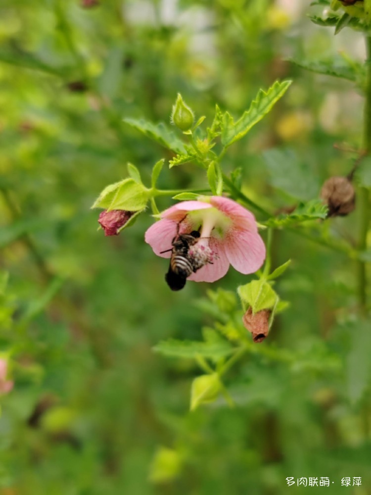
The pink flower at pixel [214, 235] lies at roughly 173 mm from the camera.
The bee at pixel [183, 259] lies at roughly 158 mm from the camera.
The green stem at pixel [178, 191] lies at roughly 160 mm from the camera.
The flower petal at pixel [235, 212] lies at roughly 156 mm from the camera.
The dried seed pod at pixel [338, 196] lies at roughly 179 mm from the camera.
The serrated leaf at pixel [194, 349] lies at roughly 190 mm from the camera.
